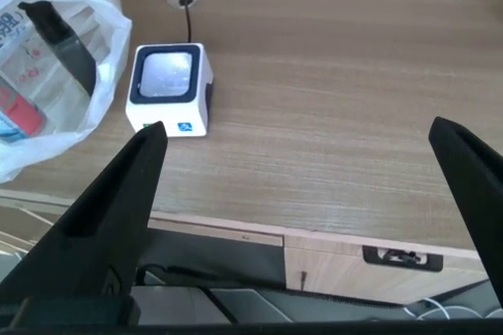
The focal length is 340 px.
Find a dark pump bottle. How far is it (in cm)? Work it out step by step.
Location: (55, 30)
Endpoints: (52, 52), (75, 34)
Apparent size = √((75 − 52)² + (52 − 34)²) = 29 px
Real size ≈ 3.7 cm
Depth = focal length × real size ÷ apparent size = 340 × 3.7 ÷ 29 = 43.4 cm
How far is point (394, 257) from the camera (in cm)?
45.4
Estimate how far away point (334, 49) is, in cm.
53.8
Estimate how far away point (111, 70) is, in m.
0.448
